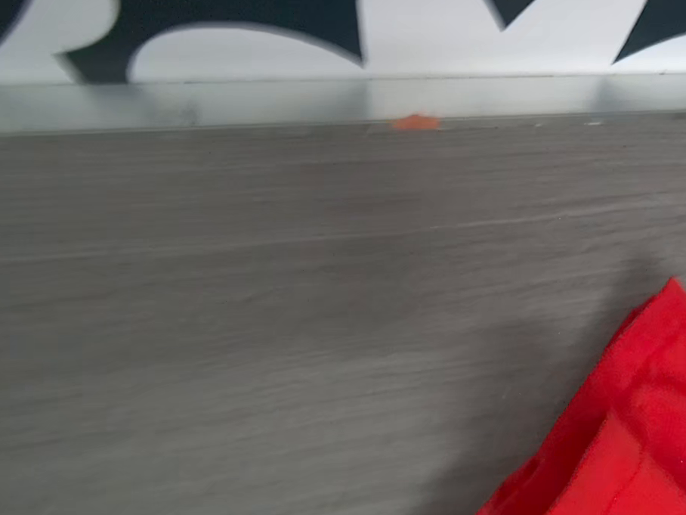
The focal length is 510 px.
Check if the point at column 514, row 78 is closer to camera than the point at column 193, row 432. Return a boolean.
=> False
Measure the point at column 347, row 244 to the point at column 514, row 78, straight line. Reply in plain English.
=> 0.115 meters or so.
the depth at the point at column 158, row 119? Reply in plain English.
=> Roughly 0.237 meters from the viewpoint.
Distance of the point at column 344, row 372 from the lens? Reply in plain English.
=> 0.194 meters.
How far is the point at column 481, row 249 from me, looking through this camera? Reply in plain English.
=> The point at column 481, row 249 sits about 0.205 meters away.
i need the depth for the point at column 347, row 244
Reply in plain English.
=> Around 0.211 meters.
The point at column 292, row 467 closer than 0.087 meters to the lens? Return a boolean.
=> False
